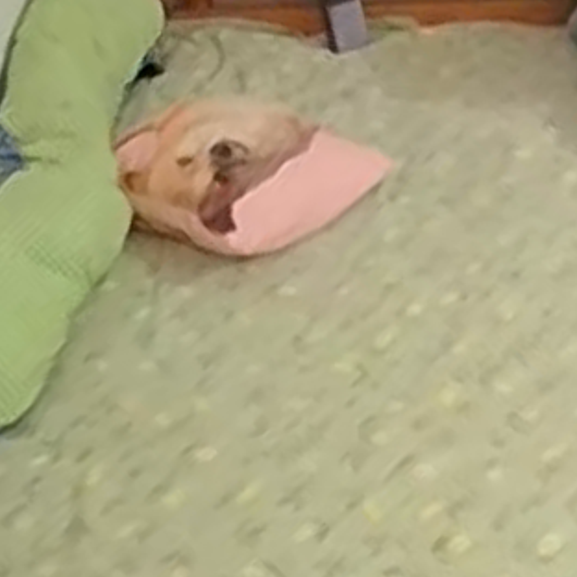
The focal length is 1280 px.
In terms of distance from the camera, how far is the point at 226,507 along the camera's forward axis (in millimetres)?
1131

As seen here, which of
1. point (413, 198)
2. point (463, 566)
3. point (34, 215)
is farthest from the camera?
point (413, 198)

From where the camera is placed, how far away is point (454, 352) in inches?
52.08

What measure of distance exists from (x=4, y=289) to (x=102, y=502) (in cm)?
23.3

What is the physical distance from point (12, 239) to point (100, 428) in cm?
20.4

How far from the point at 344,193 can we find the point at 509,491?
18.97 inches

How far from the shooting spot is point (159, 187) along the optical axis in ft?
4.791

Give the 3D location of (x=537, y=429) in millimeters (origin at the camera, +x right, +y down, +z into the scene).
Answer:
(231, 133, 1238)

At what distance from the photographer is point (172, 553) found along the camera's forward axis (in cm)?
109.3

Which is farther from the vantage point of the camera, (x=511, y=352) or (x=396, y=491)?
(x=511, y=352)

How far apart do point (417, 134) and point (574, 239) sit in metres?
0.279

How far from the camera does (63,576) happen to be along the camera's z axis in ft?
3.539

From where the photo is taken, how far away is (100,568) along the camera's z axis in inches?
42.68

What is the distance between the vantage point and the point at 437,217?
154.0 cm

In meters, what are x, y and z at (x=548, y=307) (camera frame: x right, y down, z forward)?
(0.268, 0.021, 1.382)

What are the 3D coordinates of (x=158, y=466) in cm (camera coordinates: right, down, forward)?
(-11.9, 16.4, 117.2)

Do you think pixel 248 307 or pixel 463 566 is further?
pixel 248 307

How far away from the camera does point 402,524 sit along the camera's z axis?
112.1cm

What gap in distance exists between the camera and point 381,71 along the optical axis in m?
1.803

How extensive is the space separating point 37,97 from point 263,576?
2.149ft

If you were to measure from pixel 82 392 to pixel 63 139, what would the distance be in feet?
0.978

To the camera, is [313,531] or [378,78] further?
[378,78]

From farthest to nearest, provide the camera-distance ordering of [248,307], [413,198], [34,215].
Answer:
[413,198] > [248,307] > [34,215]
